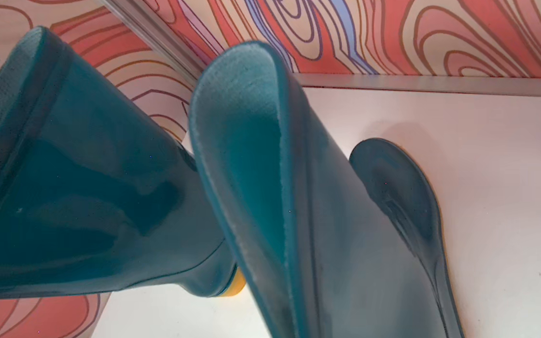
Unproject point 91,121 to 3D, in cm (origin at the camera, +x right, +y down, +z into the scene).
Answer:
(-12.3, -3.1, 25.4)

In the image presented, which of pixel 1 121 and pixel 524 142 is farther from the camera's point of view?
pixel 524 142

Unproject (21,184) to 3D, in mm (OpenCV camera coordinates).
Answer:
(-151, 10, 227)

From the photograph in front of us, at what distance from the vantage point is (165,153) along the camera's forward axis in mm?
302

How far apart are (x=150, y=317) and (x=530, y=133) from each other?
20.31 inches

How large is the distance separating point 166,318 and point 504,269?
0.41m

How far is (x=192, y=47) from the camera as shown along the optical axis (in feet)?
2.05

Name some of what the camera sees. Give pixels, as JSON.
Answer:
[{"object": "teal rain boot", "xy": [353, 243]}]

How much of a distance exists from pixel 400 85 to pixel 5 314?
2.051 ft

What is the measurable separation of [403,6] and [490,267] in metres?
0.27

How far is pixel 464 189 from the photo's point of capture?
30.6cm

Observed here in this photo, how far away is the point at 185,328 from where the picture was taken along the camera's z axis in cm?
43.5

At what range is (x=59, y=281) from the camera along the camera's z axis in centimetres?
25.0

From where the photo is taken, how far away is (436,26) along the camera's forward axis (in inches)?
13.42

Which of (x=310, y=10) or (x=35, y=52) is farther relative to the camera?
(x=310, y=10)

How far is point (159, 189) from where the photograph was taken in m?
0.29

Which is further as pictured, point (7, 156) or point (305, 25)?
point (305, 25)

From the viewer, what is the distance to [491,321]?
25.2cm
